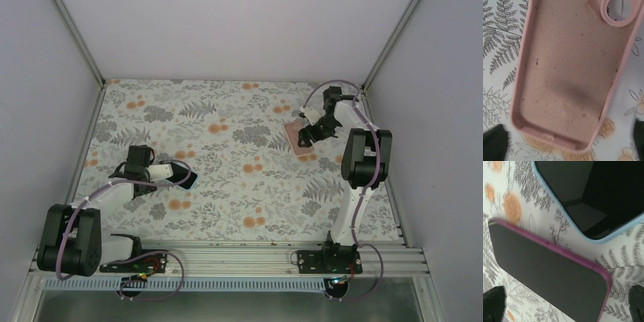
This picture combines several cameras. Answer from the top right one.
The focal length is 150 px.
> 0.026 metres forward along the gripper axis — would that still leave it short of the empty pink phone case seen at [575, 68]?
Yes.
